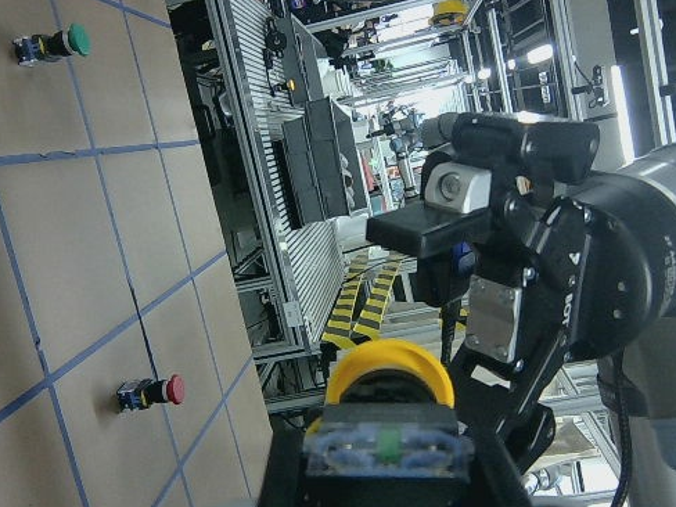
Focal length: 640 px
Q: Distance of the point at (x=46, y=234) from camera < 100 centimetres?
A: yes
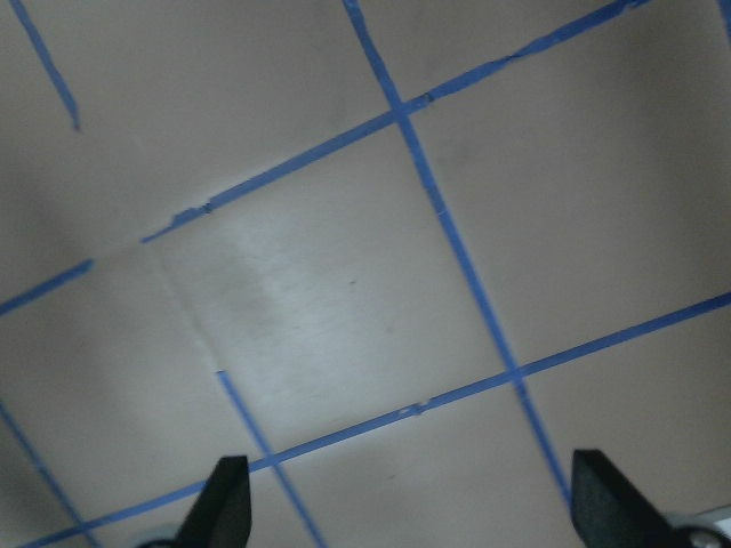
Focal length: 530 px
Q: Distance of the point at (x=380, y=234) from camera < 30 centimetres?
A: no
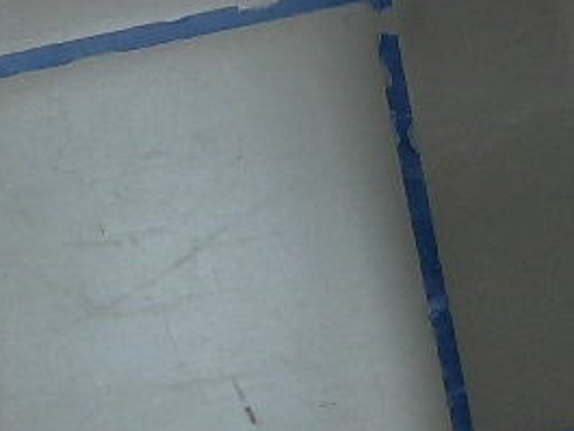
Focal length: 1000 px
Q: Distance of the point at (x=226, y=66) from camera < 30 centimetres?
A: no
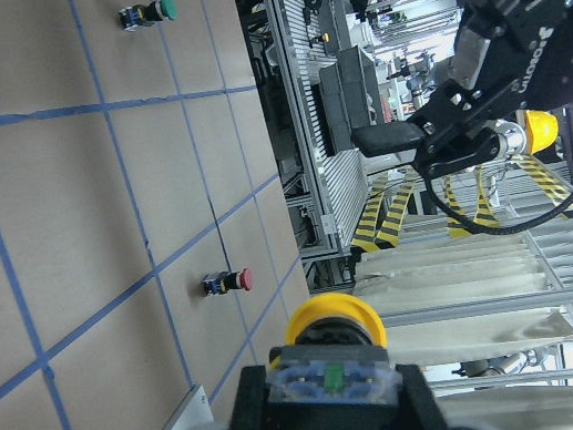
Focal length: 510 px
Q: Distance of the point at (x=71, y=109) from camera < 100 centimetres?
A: yes
